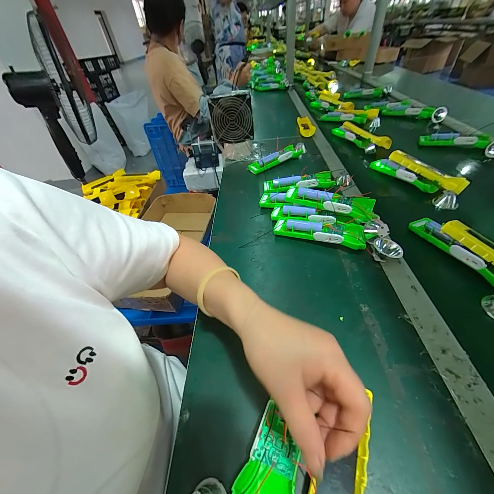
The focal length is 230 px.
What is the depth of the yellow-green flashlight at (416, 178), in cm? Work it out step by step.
Opposite edges: (370, 163), (457, 200)
Real span ~ 21.8 cm
Span in the image = sqrt((457 - 370)**2 + (200 - 163)**2) = 95 px
Distance = focal length * real span / span in the image = 230 * 21.8 / 95 = 52.8 cm
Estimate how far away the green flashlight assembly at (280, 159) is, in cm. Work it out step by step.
Opposite edges: (248, 170), (305, 146)
Real span ~ 17.7 cm
Span in the image = sqrt((305 - 248)**2 + (170 - 146)**2) = 62 px
Distance = focal length * real span / span in the image = 230 * 17.7 / 62 = 65.7 cm
